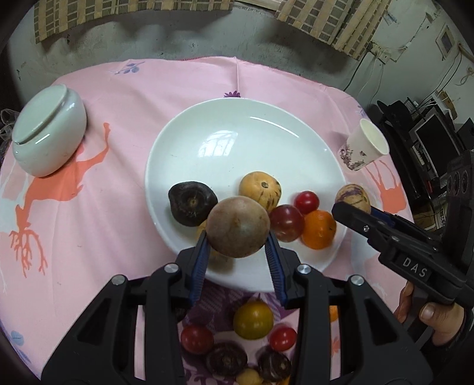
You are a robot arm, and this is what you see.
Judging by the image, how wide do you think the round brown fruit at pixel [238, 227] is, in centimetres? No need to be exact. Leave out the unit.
4

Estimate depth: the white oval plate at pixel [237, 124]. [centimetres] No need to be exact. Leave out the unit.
25

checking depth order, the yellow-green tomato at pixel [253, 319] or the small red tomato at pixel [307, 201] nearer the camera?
yellow-green tomato

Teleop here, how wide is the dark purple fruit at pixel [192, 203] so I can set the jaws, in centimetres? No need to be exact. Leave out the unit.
5

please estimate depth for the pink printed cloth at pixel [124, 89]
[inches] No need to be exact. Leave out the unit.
9

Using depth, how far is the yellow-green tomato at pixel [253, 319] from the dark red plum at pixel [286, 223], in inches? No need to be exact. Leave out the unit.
4

